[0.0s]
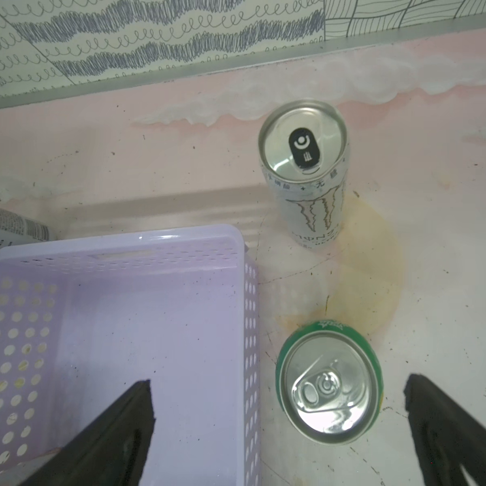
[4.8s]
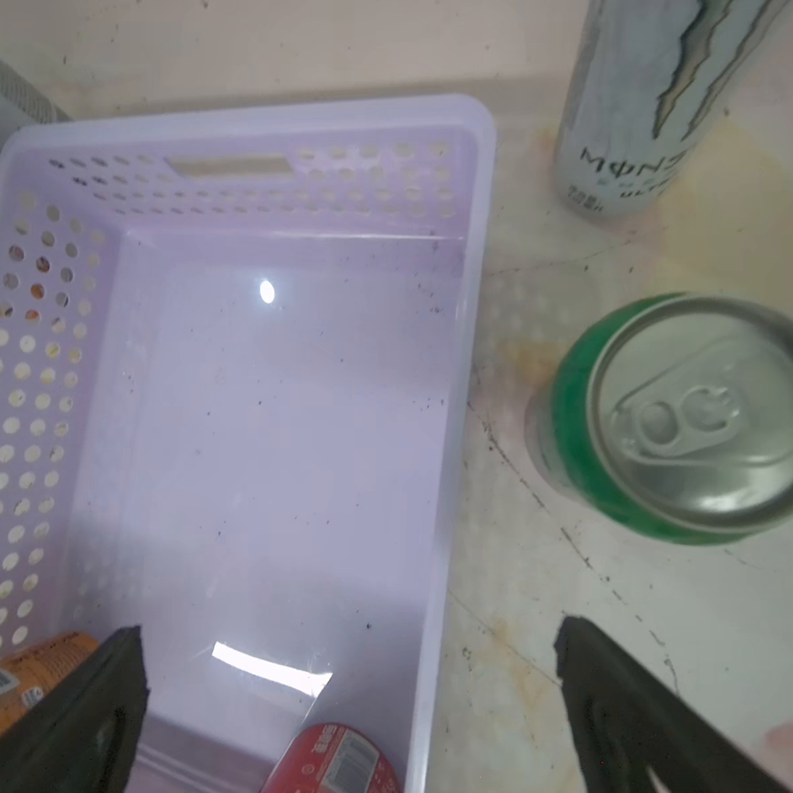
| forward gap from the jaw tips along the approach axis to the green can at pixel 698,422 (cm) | 3 |
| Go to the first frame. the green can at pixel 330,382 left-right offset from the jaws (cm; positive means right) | +3 |
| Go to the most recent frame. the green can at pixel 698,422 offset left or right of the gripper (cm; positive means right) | +9 |
